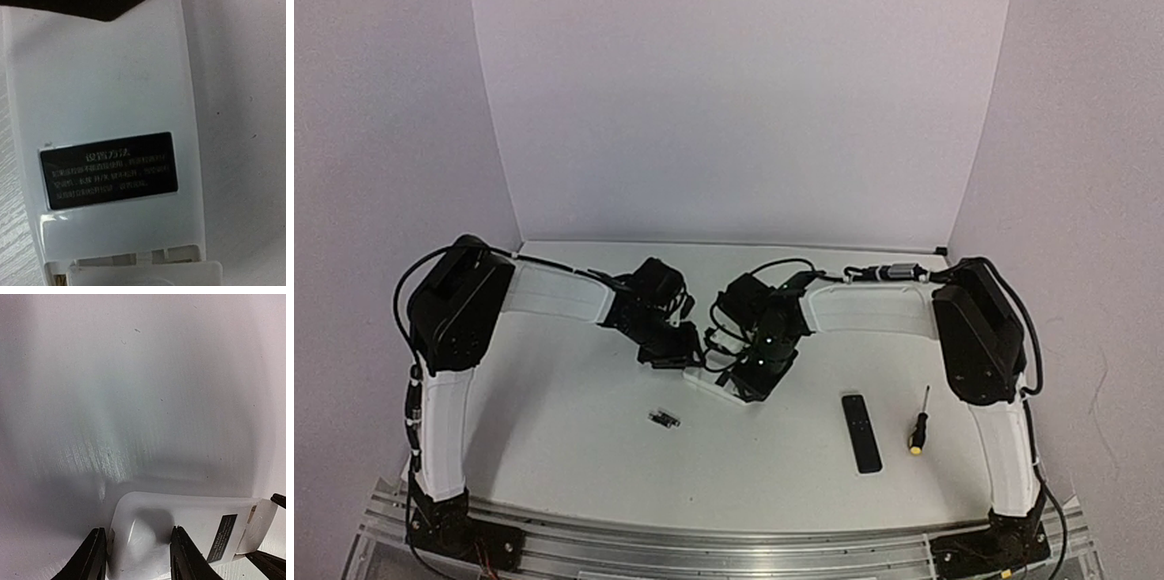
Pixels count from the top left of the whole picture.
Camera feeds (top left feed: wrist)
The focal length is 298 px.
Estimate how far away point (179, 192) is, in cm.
8.5
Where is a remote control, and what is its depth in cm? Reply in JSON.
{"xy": [103, 100], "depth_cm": 7.8}
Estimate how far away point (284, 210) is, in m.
0.11
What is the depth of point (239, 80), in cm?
9.8
